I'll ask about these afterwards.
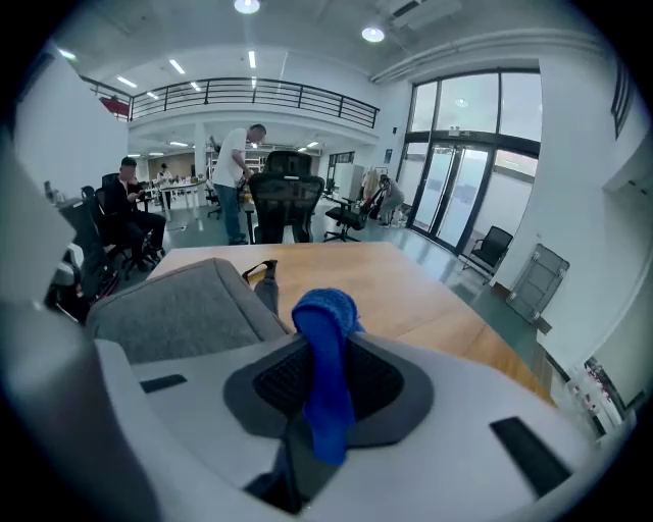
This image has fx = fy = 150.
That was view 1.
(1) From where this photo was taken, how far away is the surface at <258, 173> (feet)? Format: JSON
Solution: {"answer_ft": 2.8}
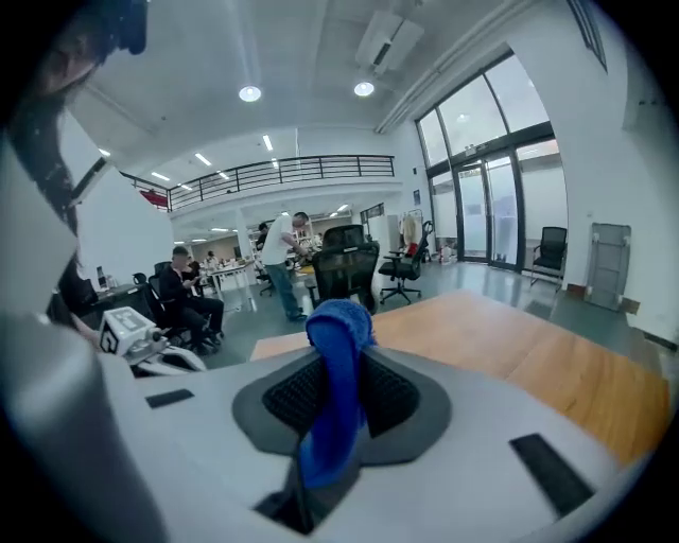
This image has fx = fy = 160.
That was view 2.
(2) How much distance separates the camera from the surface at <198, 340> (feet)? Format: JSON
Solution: {"answer_ft": 4.7}
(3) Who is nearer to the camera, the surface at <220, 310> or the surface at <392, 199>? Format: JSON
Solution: {"answer": "surface at <220, 310>"}
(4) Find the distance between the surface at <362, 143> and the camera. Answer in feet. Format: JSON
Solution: {"answer_ft": 16.0}
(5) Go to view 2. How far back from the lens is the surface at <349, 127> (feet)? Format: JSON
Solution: {"answer_ft": 15.4}
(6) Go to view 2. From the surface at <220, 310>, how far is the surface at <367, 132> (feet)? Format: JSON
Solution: {"answer_ft": 22.3}
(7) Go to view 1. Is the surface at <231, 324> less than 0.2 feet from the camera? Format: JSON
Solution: {"answer": false}
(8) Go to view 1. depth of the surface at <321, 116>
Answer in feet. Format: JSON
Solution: {"answer_ft": 11.9}
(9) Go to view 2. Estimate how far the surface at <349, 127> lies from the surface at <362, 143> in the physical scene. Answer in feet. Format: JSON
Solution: {"answer_ft": 2.5}
